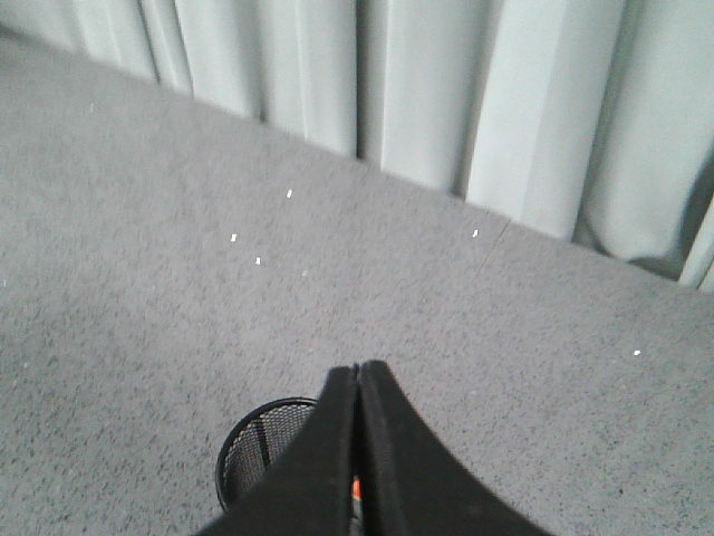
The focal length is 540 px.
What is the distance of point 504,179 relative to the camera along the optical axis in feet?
1.966

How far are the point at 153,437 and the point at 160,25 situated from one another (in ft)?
1.813

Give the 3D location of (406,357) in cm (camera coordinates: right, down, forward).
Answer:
(4.1, 9.2, 49.3)

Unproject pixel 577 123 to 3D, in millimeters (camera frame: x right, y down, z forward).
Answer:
(205, -126, 521)

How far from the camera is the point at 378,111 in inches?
25.83

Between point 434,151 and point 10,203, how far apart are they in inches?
19.20

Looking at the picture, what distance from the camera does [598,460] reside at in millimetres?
431

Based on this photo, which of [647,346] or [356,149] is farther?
[356,149]

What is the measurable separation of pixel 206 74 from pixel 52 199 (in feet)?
0.850

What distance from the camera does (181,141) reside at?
0.718 m

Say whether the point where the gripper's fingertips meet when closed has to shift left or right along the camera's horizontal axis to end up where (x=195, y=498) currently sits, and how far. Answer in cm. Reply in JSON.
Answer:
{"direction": "left", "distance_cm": 12.2}

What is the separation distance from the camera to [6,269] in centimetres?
55.6

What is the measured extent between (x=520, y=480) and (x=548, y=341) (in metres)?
0.140

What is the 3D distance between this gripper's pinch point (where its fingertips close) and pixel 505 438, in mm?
363

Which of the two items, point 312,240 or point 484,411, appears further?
point 312,240

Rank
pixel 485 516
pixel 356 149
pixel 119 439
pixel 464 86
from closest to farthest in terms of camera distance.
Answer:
1. pixel 485 516
2. pixel 119 439
3. pixel 464 86
4. pixel 356 149

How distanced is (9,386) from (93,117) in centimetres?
42.0

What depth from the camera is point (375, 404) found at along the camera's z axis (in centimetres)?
9.2

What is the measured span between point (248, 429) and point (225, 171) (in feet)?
1.330

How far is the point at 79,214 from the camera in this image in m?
0.618

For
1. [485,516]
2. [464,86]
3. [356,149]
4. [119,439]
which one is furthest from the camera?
[356,149]

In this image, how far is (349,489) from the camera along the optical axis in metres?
0.071

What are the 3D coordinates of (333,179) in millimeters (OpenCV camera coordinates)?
(-35, -95, 672)

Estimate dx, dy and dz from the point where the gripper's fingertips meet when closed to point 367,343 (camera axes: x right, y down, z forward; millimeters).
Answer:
(5, 48, 386)

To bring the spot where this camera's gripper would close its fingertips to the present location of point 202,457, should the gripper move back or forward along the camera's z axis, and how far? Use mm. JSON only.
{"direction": "forward", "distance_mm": 308}

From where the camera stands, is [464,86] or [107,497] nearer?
[107,497]

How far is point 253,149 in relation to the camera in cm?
71.0
